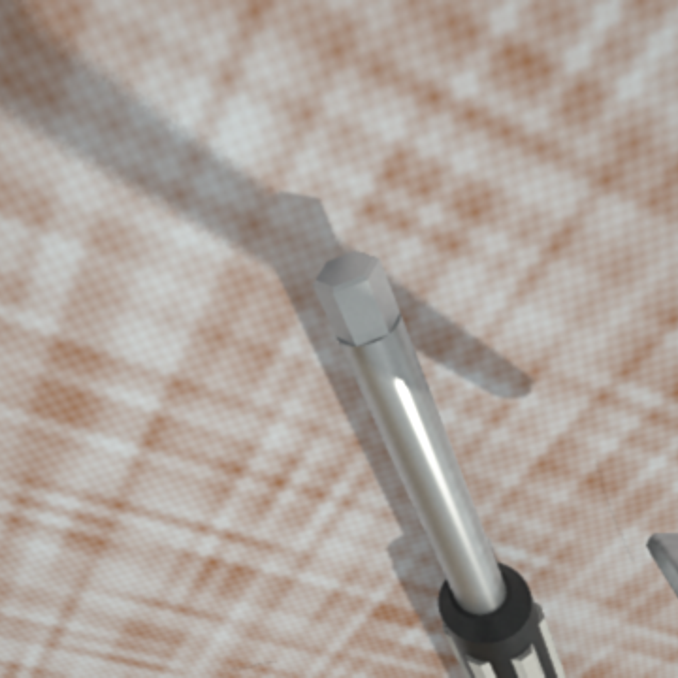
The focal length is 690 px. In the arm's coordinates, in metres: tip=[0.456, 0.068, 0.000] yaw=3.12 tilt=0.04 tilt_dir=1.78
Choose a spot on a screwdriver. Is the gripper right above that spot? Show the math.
Screwdriver: at (434, 481)
Going straight down, the gripper lands at: (285, 439)
Error right in the picture ≈ 0.023 m
Error up in the picture ≈ 0.003 m
Picture right, in the arm's axes = (cos(yaw), sin(yaw)) = (cos(3.12), sin(3.12)) = (-1.000, 0.022)
Picture up, in the arm's axes = (-sin(yaw), cos(yaw)) = (-0.022, -1.000)
Move = error right * picture right + error up * picture up = 0.023 * (-1.000, 0.022) + 0.003 * (-0.022, -1.000) = (-0.023, -0.002) m
Target = tip + move = (0.456, 0.068) + (-0.023, -0.002) = (0.433, 0.066) m
Length of the move = sqrt((-0.023)^2 + (-0.002)^2) = 0.023 m
Lined up (within 0.02 m)? 0.023 >= 0.02, so no
